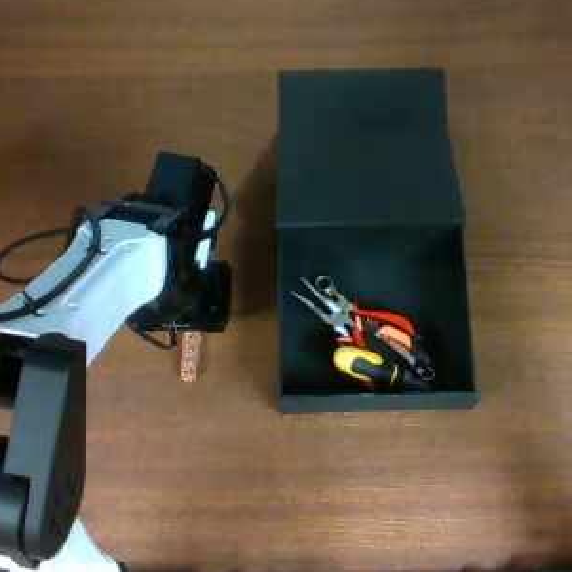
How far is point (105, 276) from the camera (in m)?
0.572
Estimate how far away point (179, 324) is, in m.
0.832
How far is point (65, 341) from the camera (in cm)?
48.3
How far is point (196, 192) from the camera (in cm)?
77.1
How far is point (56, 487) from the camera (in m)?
0.471
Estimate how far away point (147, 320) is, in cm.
83.4
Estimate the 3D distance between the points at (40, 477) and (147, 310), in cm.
38.0
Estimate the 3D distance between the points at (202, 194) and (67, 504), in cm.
34.2
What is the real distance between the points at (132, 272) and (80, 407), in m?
0.138
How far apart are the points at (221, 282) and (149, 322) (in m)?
0.079
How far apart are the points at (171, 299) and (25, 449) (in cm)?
31.2
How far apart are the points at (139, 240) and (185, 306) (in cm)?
18.6
